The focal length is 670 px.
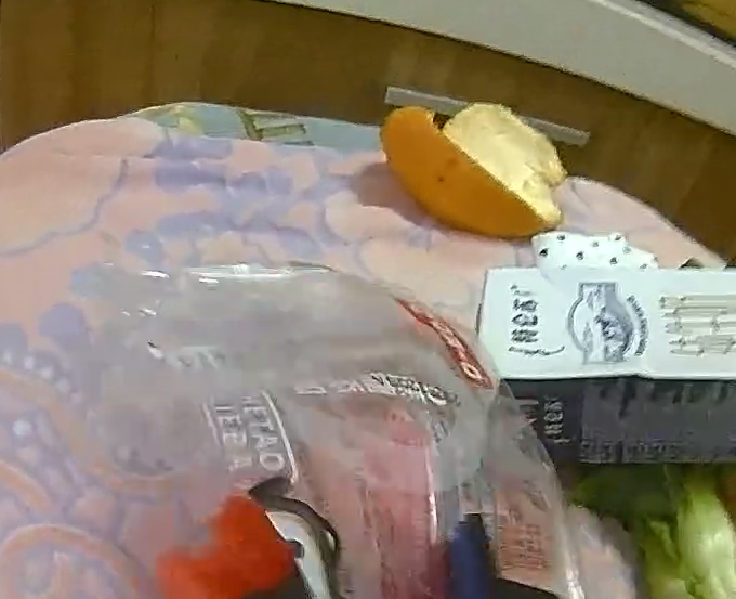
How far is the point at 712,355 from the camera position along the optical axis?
178mm

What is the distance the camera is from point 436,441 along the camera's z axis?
0.12m

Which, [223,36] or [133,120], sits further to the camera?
[223,36]

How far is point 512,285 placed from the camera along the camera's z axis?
218mm

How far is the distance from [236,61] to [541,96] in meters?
0.19

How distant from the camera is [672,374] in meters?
0.17

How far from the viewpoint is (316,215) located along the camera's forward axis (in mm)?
271

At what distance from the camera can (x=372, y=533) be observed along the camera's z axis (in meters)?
0.11

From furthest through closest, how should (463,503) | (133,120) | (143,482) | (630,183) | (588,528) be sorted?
(630,183) > (133,120) > (588,528) > (143,482) > (463,503)

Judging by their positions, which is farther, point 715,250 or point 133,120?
point 715,250

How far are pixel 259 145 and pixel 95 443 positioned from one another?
16.9 centimetres

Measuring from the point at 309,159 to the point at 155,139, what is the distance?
0.07 metres

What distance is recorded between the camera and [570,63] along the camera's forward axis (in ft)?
1.25

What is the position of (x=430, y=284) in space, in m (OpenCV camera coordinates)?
(0.024, -0.006, 0.262)

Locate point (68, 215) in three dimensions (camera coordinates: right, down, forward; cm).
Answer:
(-11.2, -3.4, 23.1)

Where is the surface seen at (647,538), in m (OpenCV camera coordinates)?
(0.090, 0.075, 0.189)

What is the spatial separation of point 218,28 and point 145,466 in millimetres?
258

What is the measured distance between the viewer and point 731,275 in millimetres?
205

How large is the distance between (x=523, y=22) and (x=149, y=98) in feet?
0.72

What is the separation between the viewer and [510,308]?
209 millimetres

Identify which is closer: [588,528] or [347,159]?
[588,528]

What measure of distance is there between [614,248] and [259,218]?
0.485 ft

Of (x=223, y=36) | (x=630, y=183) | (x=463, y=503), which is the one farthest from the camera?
(x=630, y=183)
